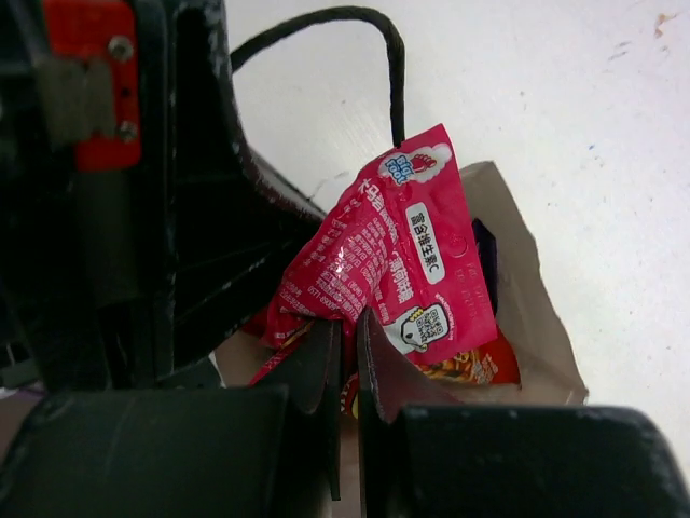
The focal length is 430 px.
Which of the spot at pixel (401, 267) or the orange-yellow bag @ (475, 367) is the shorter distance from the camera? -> The spot at pixel (401, 267) is closest.
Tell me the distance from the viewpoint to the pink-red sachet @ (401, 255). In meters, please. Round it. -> About 0.14 meters.
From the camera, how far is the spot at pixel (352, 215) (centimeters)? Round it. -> 13 centimeters.
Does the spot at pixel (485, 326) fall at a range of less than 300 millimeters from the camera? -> yes
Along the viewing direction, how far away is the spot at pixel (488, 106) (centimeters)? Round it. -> It's 37 centimeters away.
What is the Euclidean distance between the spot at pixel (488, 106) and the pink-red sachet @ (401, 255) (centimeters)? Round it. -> They're about 29 centimeters apart.
